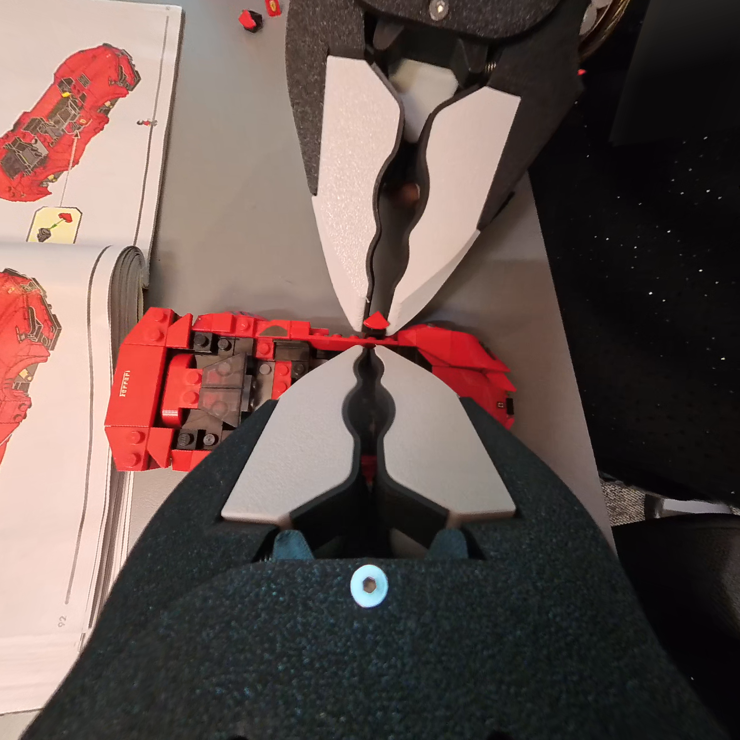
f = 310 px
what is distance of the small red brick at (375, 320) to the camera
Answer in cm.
13.3

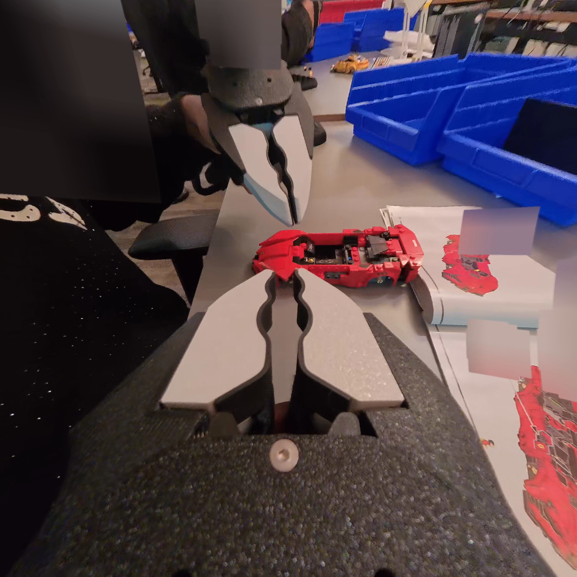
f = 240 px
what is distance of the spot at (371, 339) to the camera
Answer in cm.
8.4

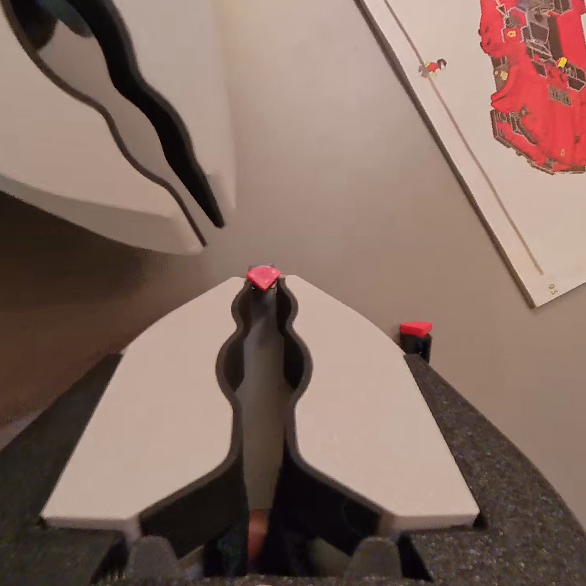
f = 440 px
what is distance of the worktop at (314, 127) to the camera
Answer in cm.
16.0

